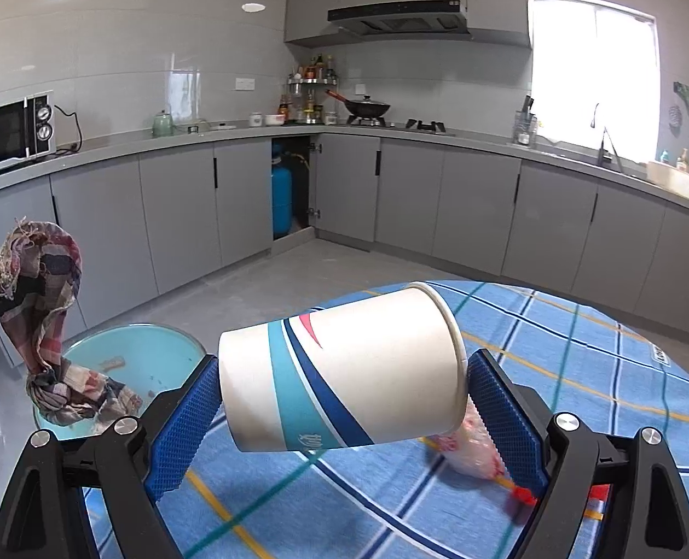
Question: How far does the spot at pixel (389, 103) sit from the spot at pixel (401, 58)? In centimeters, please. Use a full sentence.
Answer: The 3D distance between the spot at pixel (401, 58) and the spot at pixel (389, 103) comes to 36.8 cm.

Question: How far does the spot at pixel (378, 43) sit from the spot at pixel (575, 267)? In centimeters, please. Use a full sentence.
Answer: The 3D distance between the spot at pixel (575, 267) and the spot at pixel (378, 43) comes to 206.8 cm.

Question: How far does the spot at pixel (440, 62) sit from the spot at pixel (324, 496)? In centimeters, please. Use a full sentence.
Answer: The 3D distance between the spot at pixel (324, 496) and the spot at pixel (440, 62) comes to 249.5 cm.

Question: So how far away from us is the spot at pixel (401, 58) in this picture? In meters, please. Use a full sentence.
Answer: The spot at pixel (401, 58) lies at roughly 2.063 m from the camera.

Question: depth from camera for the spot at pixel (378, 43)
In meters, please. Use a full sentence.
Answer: The depth of the spot at pixel (378, 43) is 2.095 m.

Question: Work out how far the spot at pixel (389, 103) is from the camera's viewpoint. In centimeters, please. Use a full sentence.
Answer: In camera coordinates, the spot at pixel (389, 103) has a depth of 223.7 cm.

